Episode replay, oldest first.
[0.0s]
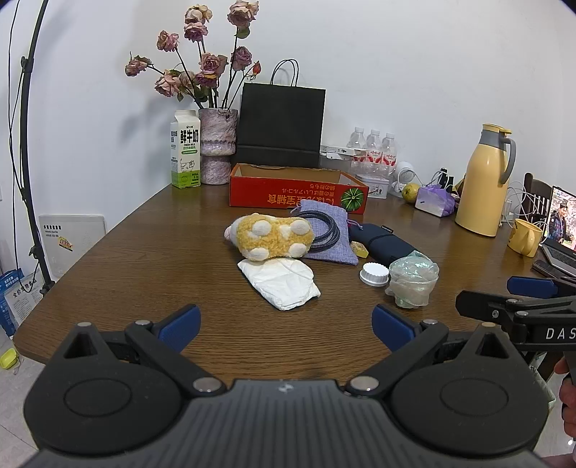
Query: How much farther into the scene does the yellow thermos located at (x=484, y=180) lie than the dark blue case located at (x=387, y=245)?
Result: How much farther the yellow thermos located at (x=484, y=180) is than the dark blue case located at (x=387, y=245) from the camera: 6.3 inches.
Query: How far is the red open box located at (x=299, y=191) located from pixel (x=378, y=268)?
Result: The 3D distance between the red open box located at (x=299, y=191) and pixel (x=378, y=268) comes to 12.1 inches.
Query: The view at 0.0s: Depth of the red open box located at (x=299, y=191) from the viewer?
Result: Along the camera's viewing axis, the red open box located at (x=299, y=191) is 23.8 inches out.
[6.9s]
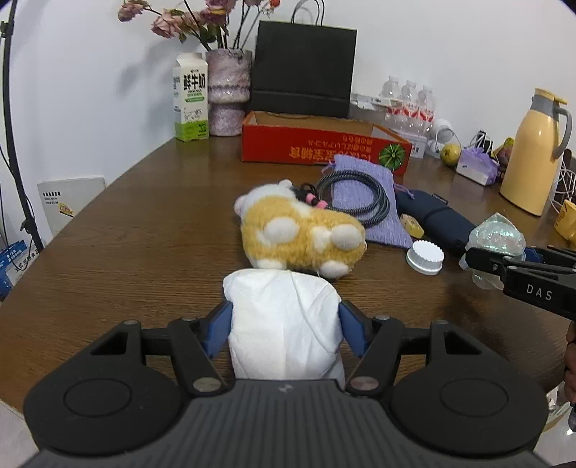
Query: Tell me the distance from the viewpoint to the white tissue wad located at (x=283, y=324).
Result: From the viewpoint of this photo, the white tissue wad located at (x=283, y=324) is 5.2 inches away.
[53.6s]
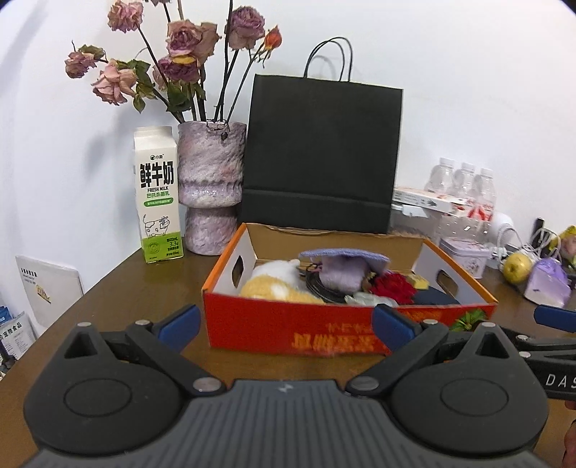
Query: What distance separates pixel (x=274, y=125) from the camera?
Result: Along the camera's viewing axis, pixel (x=274, y=125) is 16.1 inches out.
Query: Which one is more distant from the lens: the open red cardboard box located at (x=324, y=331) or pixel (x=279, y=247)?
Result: Between the open red cardboard box located at (x=324, y=331) and pixel (x=279, y=247), the more distant from the lens is pixel (x=279, y=247).
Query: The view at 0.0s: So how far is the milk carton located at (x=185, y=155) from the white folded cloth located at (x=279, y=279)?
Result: The distance from the milk carton located at (x=185, y=155) to the white folded cloth located at (x=279, y=279) is 22.5 inches.
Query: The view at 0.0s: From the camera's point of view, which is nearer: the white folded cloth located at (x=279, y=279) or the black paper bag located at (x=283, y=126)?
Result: Between the black paper bag located at (x=283, y=126) and the white folded cloth located at (x=279, y=279), the nearer to the camera turns out to be the white folded cloth.
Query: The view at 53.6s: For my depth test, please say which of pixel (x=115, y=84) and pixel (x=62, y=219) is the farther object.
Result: Out of pixel (x=115, y=84) and pixel (x=62, y=219), the one further from the camera is pixel (x=62, y=219).
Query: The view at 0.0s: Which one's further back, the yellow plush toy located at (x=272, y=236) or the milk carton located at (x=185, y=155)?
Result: Of the yellow plush toy located at (x=272, y=236) and the milk carton located at (x=185, y=155), the more remote from the camera is the milk carton.
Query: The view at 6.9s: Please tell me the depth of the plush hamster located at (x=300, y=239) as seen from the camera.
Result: From where the picture was taken, the plush hamster located at (x=300, y=239) is about 7.7 inches away.
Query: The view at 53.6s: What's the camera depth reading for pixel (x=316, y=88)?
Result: Measured from the camera, pixel (x=316, y=88) is 15.3 inches away.
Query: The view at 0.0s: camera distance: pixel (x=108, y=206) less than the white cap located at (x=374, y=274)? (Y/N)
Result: N.
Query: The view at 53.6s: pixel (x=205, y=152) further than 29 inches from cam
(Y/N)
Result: N.
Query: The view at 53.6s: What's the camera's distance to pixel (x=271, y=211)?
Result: The camera depth at pixel (x=271, y=211) is 17.8 inches.
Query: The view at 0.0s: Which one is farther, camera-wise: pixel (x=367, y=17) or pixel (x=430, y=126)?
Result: Between pixel (x=367, y=17) and pixel (x=430, y=126), the object deeper in the scene is pixel (x=430, y=126).
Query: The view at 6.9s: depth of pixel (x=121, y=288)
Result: The camera is separated from pixel (x=121, y=288) by 7.7 inches.
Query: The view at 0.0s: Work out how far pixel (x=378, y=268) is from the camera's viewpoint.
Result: The image puts pixel (x=378, y=268) at a depth of 14.0 inches.
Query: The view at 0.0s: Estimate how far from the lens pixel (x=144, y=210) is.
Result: Looking through the camera, pixel (x=144, y=210) is about 21.3 inches away.
